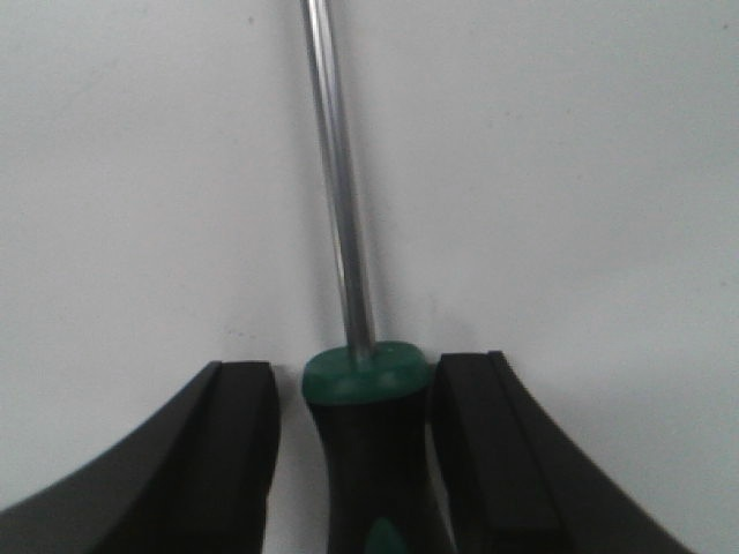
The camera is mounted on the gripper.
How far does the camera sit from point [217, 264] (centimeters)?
13.2 cm
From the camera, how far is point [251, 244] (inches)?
5.2 in
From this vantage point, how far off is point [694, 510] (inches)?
5.2 in
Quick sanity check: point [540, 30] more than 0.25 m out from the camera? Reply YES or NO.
NO
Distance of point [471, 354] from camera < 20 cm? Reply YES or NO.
YES
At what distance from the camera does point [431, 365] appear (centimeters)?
12.8 cm
